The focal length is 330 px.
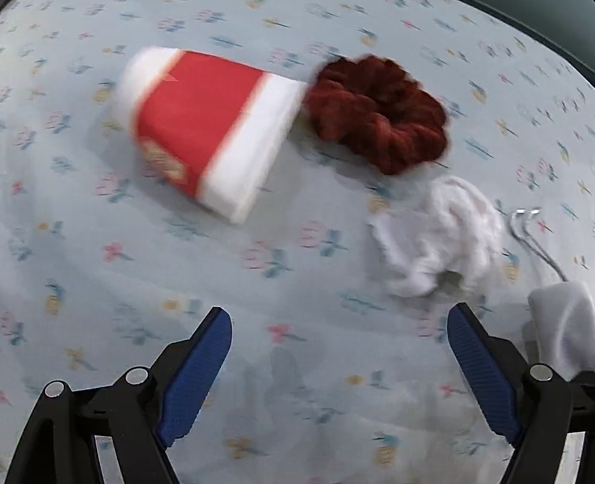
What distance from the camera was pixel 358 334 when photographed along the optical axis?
157 mm

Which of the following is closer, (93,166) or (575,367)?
(575,367)

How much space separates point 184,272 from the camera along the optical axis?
0.512 feet

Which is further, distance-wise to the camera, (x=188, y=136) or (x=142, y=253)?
(x=142, y=253)

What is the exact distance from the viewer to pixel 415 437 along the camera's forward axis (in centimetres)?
14.4

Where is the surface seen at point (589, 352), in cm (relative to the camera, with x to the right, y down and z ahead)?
(14.5, 6.1, 10.8)

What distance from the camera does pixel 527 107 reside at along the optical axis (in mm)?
211

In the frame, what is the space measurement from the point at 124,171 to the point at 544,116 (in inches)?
12.98

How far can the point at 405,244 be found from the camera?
16.1 cm

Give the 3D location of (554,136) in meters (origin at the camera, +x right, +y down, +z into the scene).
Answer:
(0.223, -0.089, 0.207)

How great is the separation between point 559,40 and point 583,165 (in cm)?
57.1

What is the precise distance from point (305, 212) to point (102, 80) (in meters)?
0.17

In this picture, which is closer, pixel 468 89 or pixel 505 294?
pixel 505 294

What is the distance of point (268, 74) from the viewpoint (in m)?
0.16

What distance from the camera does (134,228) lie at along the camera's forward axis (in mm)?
158

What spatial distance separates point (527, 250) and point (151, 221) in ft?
0.76

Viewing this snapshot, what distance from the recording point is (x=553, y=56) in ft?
0.81

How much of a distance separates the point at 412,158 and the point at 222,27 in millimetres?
168

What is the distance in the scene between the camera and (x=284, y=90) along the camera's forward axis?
0.505 ft

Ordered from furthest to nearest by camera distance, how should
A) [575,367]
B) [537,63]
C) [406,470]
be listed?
[537,63]
[406,470]
[575,367]

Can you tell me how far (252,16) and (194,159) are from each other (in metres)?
0.15

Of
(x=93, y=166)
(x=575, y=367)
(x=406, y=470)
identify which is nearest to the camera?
(x=575, y=367)

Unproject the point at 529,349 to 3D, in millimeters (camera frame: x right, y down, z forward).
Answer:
(145, 73, 161)
